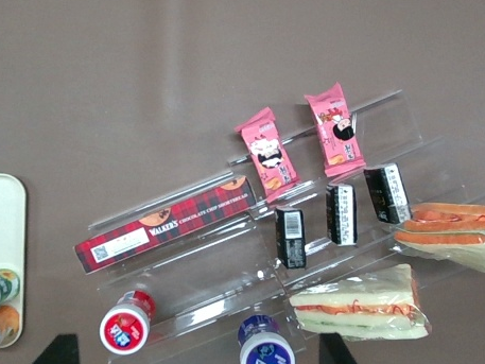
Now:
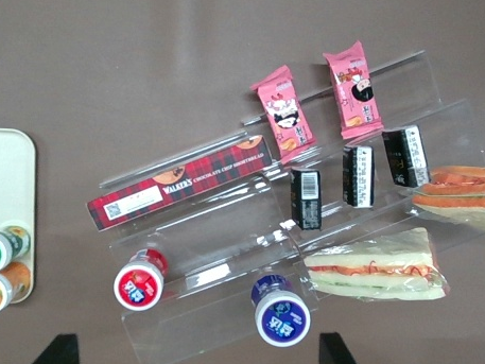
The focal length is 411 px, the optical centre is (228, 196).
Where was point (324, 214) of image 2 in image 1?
[309, 252]
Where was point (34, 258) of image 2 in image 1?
[23, 301]
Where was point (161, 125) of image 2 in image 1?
[149, 167]
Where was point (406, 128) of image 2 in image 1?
[386, 166]
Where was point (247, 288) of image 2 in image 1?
[234, 328]
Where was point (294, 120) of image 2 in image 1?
[277, 160]
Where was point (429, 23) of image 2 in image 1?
[406, 64]
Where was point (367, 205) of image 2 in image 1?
[351, 242]
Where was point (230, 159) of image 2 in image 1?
[215, 200]
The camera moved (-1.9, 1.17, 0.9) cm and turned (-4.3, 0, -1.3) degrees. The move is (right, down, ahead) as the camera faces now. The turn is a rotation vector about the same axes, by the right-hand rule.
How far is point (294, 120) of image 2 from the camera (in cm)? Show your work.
Same point in image 1: (277, 160)
Lens distortion: small
Corrected for the turn = (277, 160) rotated by (4.3, 0, 1.3) degrees = (279, 130)
Shift in x = 279 - 294 = -15 px
Pixels from centre = 279 - 228 = 51 px
Depth = (focal length · move right - pixels from centre · move ahead) / shift = (411 · (-1.9) - 51 · 0.9) / (-15) = (-780.9 - 45.9) / (-15) = -826.8 / (-15) = 55.1 cm
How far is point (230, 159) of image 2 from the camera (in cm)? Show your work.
Same point in image 1: (215, 200)
Lens distortion: small
Corrected for the turn = (215, 200) rotated by (4.3, 0, 1.3) degrees = (215, 169)
Shift in x = 215 - 230 = -15 px
Pixels from centre = 215 - 228 = -13 px
Depth = (focal length · move right - pixels from centre · move ahead) / shift = (411 · (-1.9) - (-13) · 0.9) / (-15) = (-780.9 - (-11.7)) / (-15) = -769.2 / (-15) = 51.3 cm
